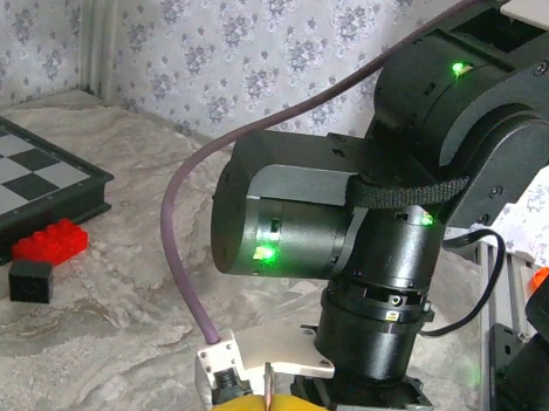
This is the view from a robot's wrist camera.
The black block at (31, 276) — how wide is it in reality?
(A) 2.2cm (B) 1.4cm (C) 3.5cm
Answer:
(C) 3.5cm
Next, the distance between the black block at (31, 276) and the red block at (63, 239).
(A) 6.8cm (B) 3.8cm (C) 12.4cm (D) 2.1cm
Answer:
(A) 6.8cm
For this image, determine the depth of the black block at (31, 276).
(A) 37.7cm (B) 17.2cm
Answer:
(A) 37.7cm
